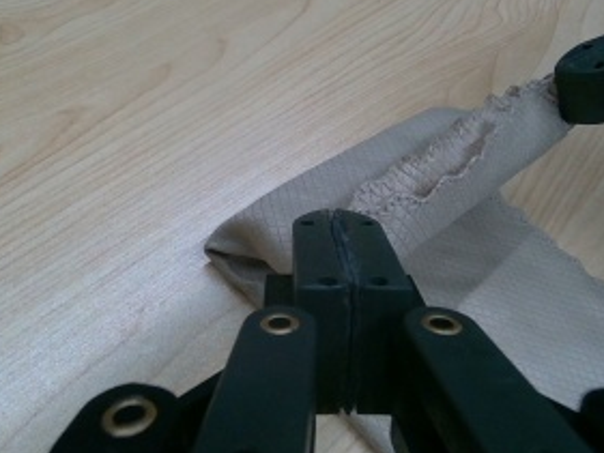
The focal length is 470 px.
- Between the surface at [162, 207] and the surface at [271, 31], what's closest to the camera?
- the surface at [162, 207]
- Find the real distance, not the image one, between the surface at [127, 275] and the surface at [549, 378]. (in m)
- 0.150m
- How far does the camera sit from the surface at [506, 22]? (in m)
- 0.290m
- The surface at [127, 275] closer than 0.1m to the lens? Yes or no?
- no
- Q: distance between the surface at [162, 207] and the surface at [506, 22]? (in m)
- 0.243m
